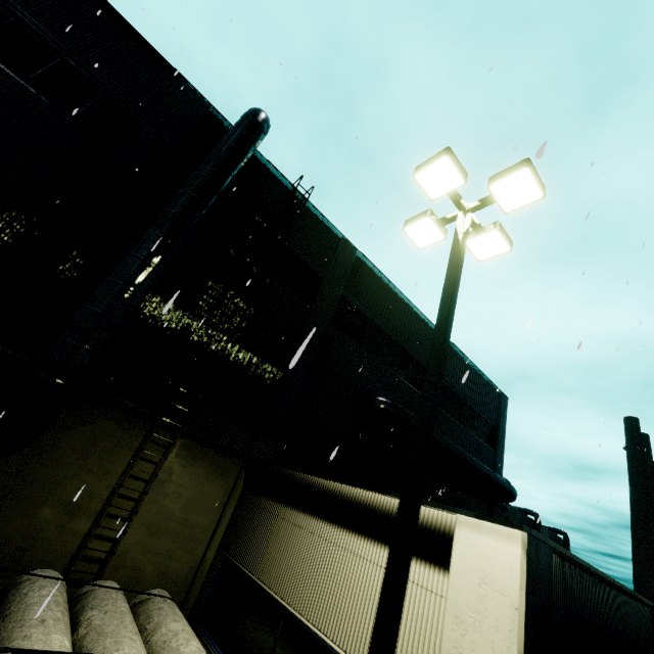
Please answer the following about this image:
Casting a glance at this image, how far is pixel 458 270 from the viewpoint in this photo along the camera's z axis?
5367 millimetres

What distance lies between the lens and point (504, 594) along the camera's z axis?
411 centimetres

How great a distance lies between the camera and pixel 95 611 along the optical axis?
5.50 m

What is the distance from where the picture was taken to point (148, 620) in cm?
603

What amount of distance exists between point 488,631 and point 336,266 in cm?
1226

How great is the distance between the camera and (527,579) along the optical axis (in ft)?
13.5

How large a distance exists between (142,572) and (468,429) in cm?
1726

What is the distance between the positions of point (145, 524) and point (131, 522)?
20.4 inches

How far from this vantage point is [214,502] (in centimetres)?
963

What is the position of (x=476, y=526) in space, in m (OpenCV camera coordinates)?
(2.17, 2.89, 4.74)

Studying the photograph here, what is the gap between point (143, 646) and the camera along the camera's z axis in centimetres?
504

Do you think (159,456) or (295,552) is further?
(159,456)

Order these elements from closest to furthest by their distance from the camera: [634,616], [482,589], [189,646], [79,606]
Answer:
[482,589]
[189,646]
[79,606]
[634,616]

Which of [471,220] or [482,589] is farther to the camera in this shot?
[471,220]

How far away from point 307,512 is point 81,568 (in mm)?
5370

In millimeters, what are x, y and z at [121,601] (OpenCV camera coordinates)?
(-3741, 4985, 5941)

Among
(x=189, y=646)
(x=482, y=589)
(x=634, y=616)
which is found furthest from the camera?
(x=634, y=616)

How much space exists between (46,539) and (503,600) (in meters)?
9.12

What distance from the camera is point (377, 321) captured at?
15.8 metres

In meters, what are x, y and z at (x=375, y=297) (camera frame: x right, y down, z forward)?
(2.37, -1.42, 15.99)

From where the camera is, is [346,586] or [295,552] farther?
[295,552]

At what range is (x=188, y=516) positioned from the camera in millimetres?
9141

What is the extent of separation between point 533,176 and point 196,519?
36.9ft
